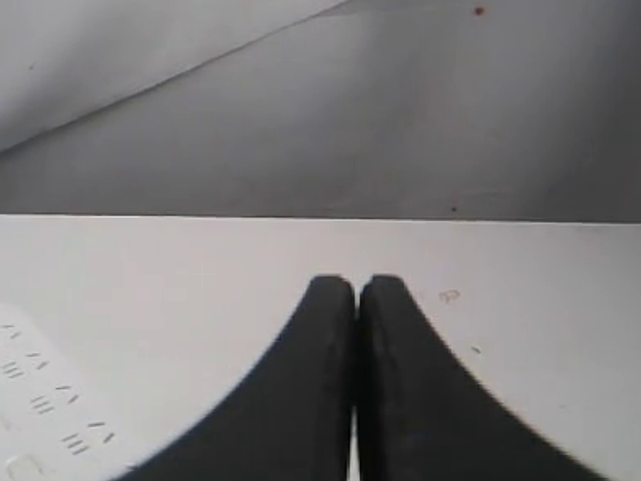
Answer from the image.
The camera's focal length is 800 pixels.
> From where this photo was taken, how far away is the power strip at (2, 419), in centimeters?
44.7
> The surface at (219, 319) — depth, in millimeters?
576
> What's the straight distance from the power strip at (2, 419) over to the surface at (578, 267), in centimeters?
42.9
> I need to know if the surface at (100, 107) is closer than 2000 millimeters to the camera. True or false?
True
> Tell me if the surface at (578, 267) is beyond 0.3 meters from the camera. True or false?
True
